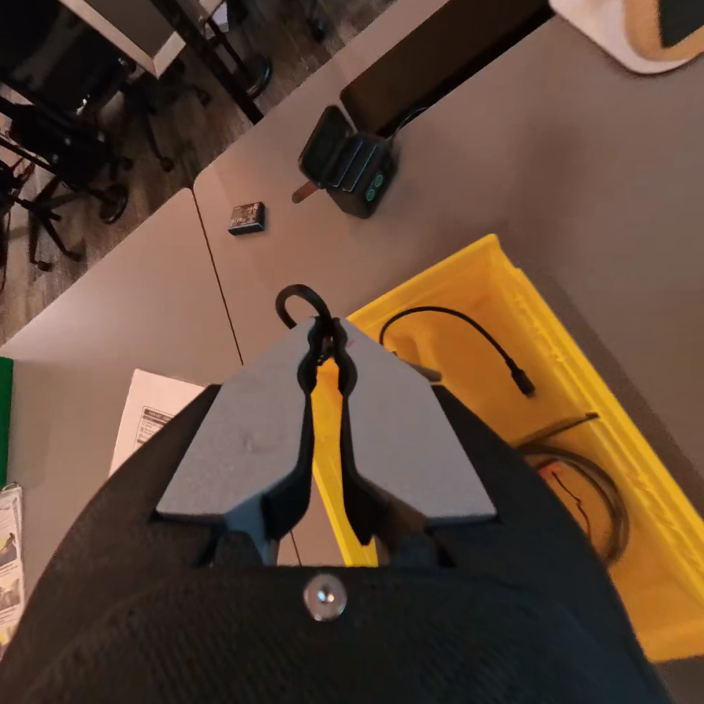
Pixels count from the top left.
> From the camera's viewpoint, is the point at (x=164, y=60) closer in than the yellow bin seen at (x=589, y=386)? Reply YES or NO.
NO.
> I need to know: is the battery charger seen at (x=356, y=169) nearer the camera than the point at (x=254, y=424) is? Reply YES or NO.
NO.
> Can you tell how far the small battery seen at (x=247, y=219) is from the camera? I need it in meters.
0.491 meters.
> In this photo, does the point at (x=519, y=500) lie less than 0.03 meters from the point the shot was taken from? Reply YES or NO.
NO.
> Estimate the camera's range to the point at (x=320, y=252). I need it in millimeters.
450 millimeters.
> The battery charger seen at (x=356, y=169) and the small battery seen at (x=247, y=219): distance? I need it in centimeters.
18.8 centimeters.
